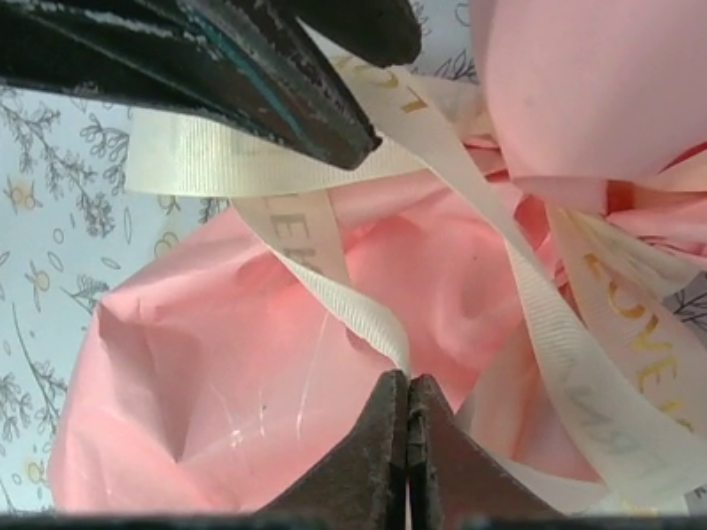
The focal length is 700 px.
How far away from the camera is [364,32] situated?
131 millimetres

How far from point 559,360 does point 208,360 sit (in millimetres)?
96

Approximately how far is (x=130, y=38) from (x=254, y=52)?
0.080 feet

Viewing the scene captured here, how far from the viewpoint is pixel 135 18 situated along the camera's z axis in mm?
105

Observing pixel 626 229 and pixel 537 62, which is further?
pixel 626 229

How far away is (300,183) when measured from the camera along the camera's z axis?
15.4cm

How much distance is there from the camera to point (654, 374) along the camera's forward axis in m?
0.136

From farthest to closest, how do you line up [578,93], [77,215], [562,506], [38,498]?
[38,498]
[77,215]
[562,506]
[578,93]

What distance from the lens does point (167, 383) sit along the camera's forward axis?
18.6 centimetres

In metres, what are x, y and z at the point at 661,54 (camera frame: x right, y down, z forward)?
(0.043, -0.029, 0.095)

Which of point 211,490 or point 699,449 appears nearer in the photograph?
point 699,449

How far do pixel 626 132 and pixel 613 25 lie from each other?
0.066 ft

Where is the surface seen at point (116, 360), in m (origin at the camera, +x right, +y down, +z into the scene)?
(-0.061, 0.025, 0.185)

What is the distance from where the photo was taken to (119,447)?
18.9 centimetres

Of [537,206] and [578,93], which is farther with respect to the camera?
[537,206]

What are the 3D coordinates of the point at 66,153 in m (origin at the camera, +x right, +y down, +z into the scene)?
(-0.119, -0.046, 0.305)

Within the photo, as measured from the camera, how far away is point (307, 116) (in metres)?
0.117

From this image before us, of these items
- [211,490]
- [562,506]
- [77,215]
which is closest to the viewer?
[562,506]

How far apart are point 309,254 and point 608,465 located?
79 mm

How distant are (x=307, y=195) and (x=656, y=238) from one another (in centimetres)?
7.7

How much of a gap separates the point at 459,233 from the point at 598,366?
0.062m

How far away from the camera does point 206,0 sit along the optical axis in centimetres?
9.5

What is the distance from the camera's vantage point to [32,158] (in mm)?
316
